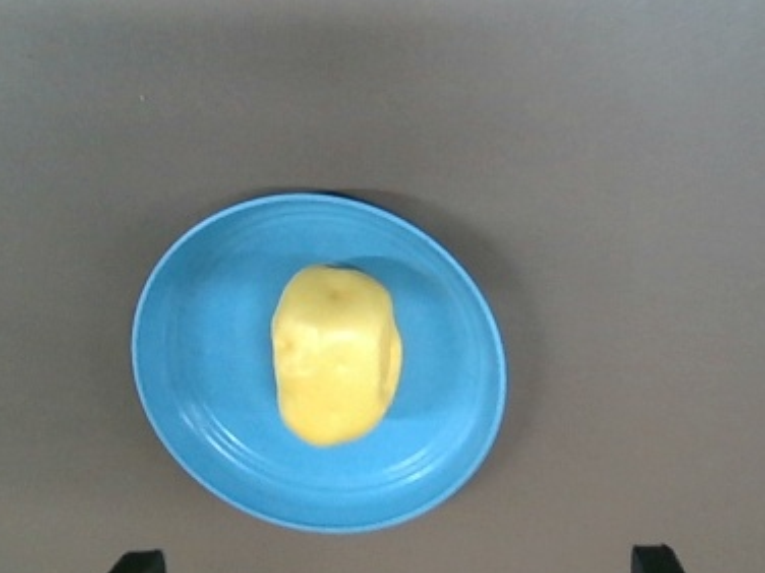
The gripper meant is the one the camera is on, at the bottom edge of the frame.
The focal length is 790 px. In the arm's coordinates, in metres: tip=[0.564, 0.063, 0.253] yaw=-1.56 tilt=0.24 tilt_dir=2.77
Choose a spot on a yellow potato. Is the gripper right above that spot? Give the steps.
Yellow potato: pixel (336, 344)
Going straight down, the gripper lands at: (471, 226)
Gap right in the picture ≈ -0.063 m
Gap up in the picture ≈ -0.048 m
Picture right, in the arm's axes = (cos(yaw), sin(yaw)) = (cos(-1.56), sin(-1.56)) = (0.011, -1.000)
Picture up, in the arm's axes = (-sin(yaw), cos(yaw)) = (1.000, 0.011)
Move = gap right × picture right + gap up × picture up = -0.063 × (0.011, -1.000) + (-0.048) × (1.000, 0.011) = (-0.049, 0.062) m
Goal = tip + move = (0.564, 0.063) + (-0.049, 0.062) = (0.515, 0.125) m
Distance to move = √((-0.049)² + 0.062²) = 0.079 m
Lined up (within 0.02 m)? 0.079 ≥ 0.02, so no
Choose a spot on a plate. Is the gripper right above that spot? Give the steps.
Plate: pixel (200, 334)
Going straight down, the gripper lands at: (471, 226)
Gap right in the picture ≈ -0.148 m
Gap up in the picture ≈ -0.061 m
Picture right, in the arm's axes = (cos(yaw), sin(yaw)) = (cos(-1.56), sin(-1.56)) = (0.011, -1.000)
Picture up, in the arm's axes = (-sin(yaw), cos(yaw)) = (1.000, 0.011)
Move = gap right × picture right + gap up × picture up = -0.148 × (0.011, -1.000) + (-0.061) × (1.000, 0.011) = (-0.063, 0.147) m
Goal = tip + move = (0.564, 0.063) + (-0.063, 0.147) = (0.501, 0.210) m
Distance to move = √((-0.063)² + 0.147²) = 0.160 m
Lined up (within 0.02 m)? 0.160 ≥ 0.02, so no
